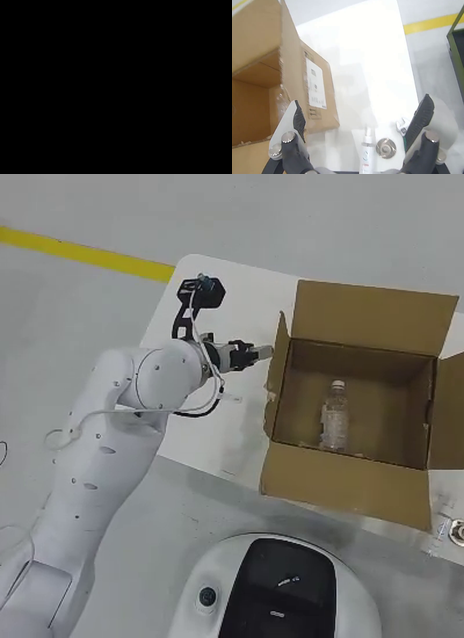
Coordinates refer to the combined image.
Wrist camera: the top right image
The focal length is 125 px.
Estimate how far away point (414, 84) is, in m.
0.36
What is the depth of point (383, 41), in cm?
41.6
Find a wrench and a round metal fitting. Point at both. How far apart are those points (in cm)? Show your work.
Wrench: pixel (402, 127), depth: about 34.6 cm
Round metal fitting: pixel (385, 148), depth: about 34.4 cm
Offset across the image: about 7.4 cm
Depth offset = 34.6 - 34.4 = 0.2 cm
Total distance = sqrt(offset across the image^2 + depth offset^2) = sqrt(7.4^2 + 0.2^2) = 7.4 cm
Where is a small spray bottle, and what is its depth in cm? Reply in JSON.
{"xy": [366, 153], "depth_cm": 33.4}
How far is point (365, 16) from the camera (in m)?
0.45
